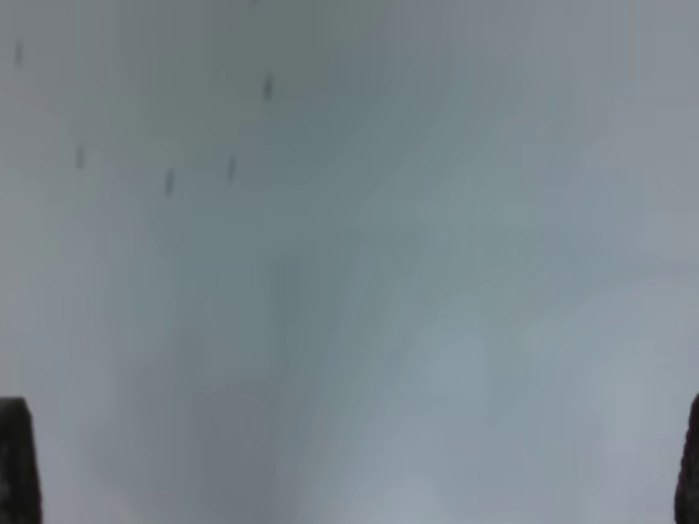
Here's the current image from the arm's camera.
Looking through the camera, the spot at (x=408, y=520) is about thirty centimetres away.
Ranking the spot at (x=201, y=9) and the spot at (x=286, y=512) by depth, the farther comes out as the spot at (x=286, y=512).
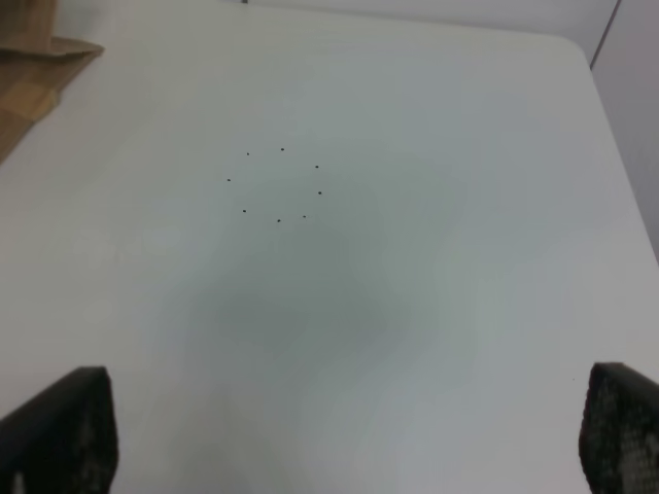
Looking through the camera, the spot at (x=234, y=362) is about forty-one centimetres away.
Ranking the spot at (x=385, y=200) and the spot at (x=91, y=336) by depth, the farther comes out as the spot at (x=385, y=200).
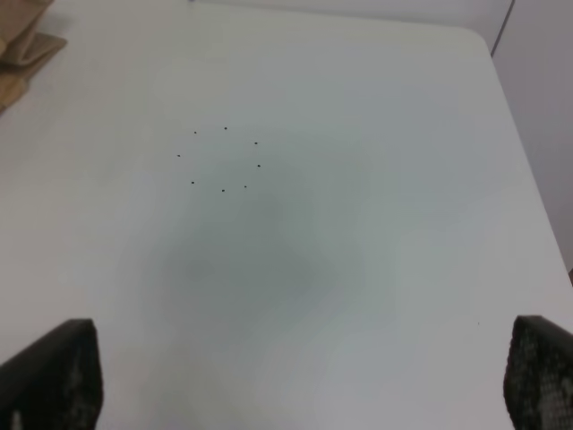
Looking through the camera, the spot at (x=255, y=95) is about fifty-nine centimetres away.
